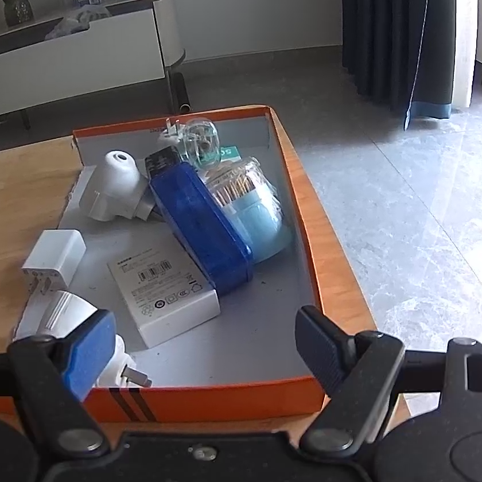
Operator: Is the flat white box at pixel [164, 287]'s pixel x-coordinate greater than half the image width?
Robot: no
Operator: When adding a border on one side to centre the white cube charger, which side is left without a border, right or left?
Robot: right
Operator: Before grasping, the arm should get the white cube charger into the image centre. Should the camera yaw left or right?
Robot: left
